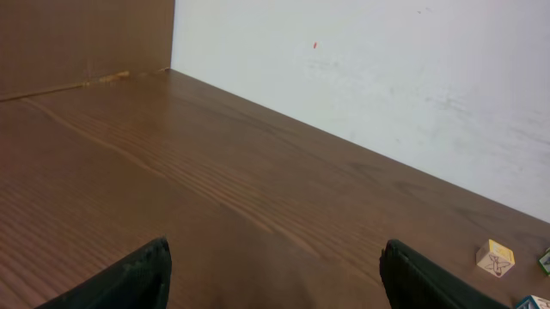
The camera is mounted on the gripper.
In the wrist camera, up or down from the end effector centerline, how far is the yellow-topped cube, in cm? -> down by 21.0 centimeters
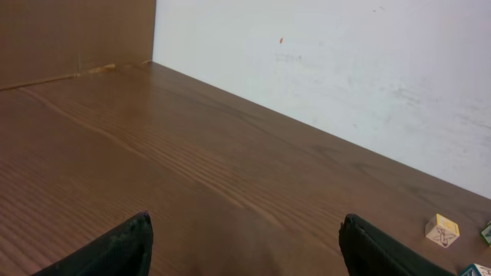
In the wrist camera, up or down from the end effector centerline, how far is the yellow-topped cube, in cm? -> down by 21.0 centimeters
